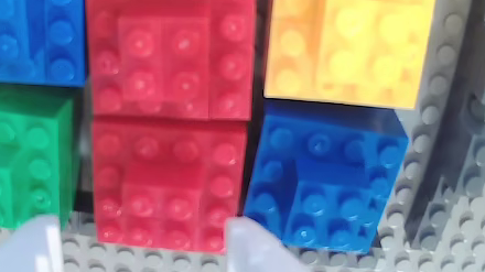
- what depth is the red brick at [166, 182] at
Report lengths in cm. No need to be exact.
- About 12 centimetres.
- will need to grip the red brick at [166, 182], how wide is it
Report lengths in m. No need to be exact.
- About 0.03 metres.
